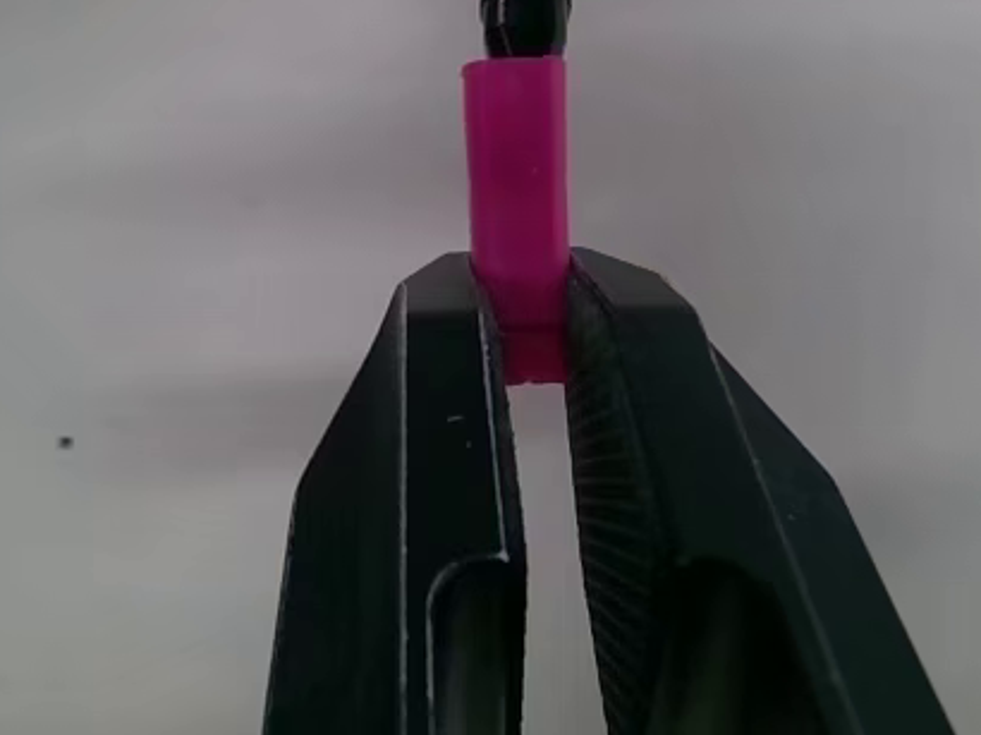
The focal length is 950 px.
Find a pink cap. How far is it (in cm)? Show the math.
Location: (518, 192)
Edge pixels: (513, 59), (523, 382)
Span in the image = sqrt((523 - 513)^2 + (382 - 59)^2) = 323 px
Real span: about 3.1 cm
Distance from the camera = focal length * real span / span in the image = 950 * 3.1 / 323 = 9.1 cm
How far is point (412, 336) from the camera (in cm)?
7.5
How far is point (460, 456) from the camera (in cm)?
6.4
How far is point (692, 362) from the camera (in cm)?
7.1
